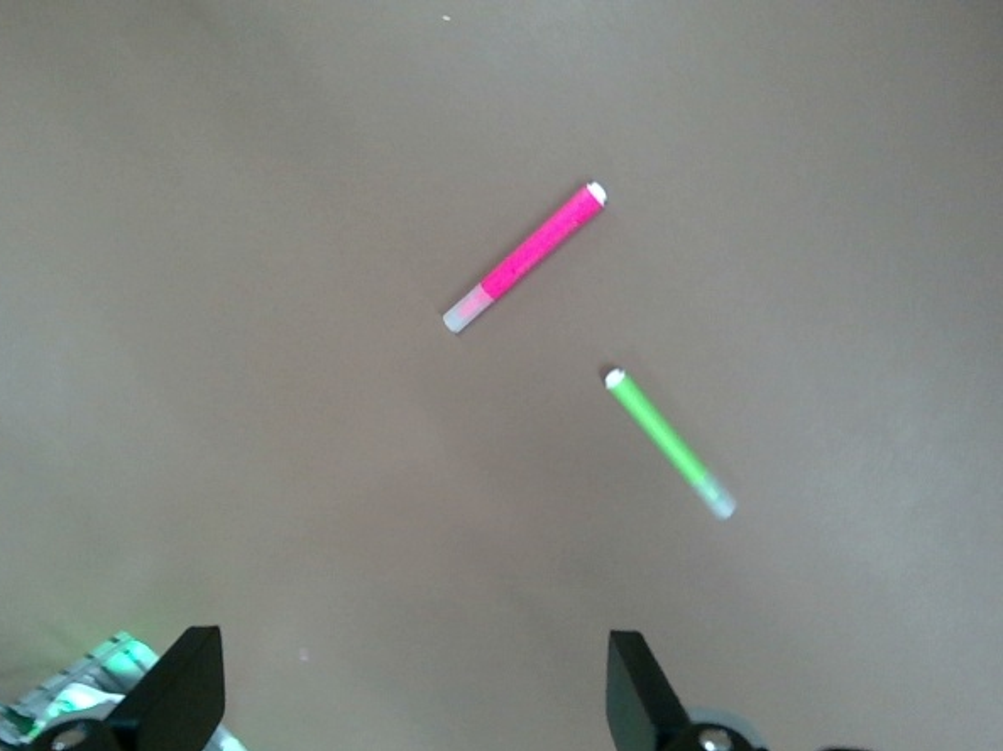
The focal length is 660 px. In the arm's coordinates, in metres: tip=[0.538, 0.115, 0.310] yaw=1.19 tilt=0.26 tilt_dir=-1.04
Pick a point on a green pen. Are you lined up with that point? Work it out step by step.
Green pen: pixel (633, 398)
Where the gripper would land: (517, 354)
Error right in the image ≈ 0.081 m
Error up in the image ≈ -0.027 m
Image right, in the arm's axes = (cos(yaw), sin(yaw)) = (cos(1.19), sin(1.19)) = (0.372, 0.928)
Image up, in the arm's axes = (-sin(yaw), cos(yaw)) = (-0.928, 0.372)
Move = error right × image right + error up × image up = 0.081 × (0.372, 0.928) + (-0.027) × (-0.928, 0.372) = (0.055, 0.065) m
Target = tip + move = (0.538, 0.115) + (0.055, 0.065) = (0.593, 0.180) m
Length of the move = √(0.055² + 0.065²) = 0.085 m
Lined up (within 0.02 m)? 0.085 ≥ 0.02, so no
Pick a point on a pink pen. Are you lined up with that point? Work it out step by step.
Pink pen: pixel (580, 210)
Where the gripper would land: (517, 354)
Error right in the image ≈ 0.040 m
Error up in the image ≈ 0.097 m
Image right, in the arm's axes = (cos(yaw), sin(yaw)) = (cos(1.19), sin(1.19)) = (0.372, 0.928)
Image up, in the arm's axes = (-sin(yaw), cos(yaw)) = (-0.928, 0.372)
Move = error right × image right + error up × image up = 0.040 × (0.372, 0.928) + 0.097 × (-0.928, 0.372) = (-0.075, 0.073) m
Target = tip + move = (0.538, 0.115) + (-0.075, 0.073) = (0.463, 0.188) m
Length of the move = √((-0.075)² + 0.073²) = 0.105 m
Lined up (within 0.02 m)? 0.105 ≥ 0.02, so no
